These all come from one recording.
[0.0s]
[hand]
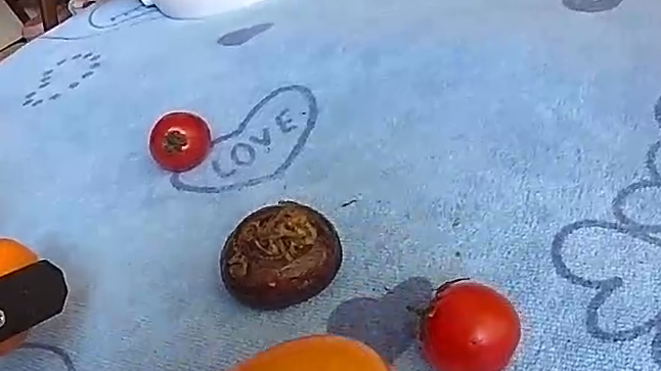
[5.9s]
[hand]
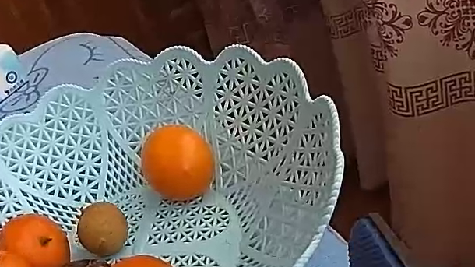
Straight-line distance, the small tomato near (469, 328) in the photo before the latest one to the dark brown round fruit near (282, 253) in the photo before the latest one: 6.9 centimetres.
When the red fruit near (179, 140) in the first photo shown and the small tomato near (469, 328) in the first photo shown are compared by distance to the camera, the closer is the small tomato.
